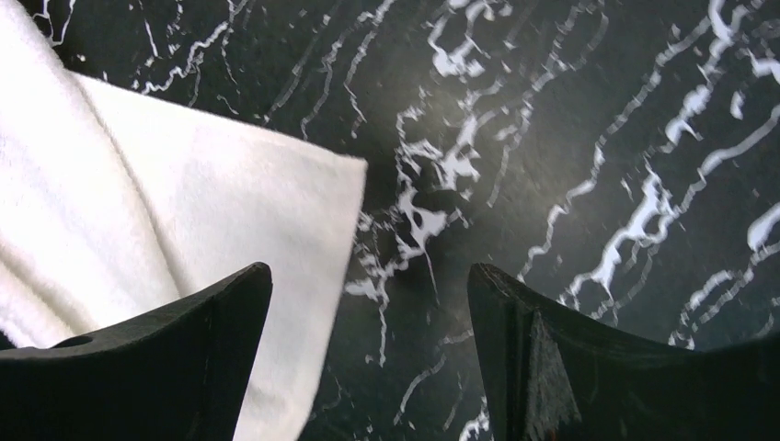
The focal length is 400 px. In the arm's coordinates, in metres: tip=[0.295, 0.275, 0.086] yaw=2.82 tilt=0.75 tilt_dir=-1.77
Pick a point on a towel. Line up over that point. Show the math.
Towel: pixel (158, 195)
Spot straight below the gripper: (387, 238)
Error right in the image ≈ -0.127 m
Error up in the image ≈ 0.024 m
Image right, in the arm's axes = (cos(yaw), sin(yaw)) = (cos(2.82), sin(2.82)) = (-0.949, 0.316)
Image up, in the arm's axes = (-sin(yaw), cos(yaw)) = (-0.316, -0.949)
Move = error right × image right + error up × image up = -0.127 × (-0.949, 0.316) + 0.024 × (-0.316, -0.949) = (0.113, -0.063) m
Target = tip + move = (0.295, 0.275) + (0.113, -0.063) = (0.408, 0.212) m
Length of the move = √(0.113² + (-0.063)²) = 0.129 m
Lined up already (within 0.02 m)? 0.129 ≥ 0.02, so no
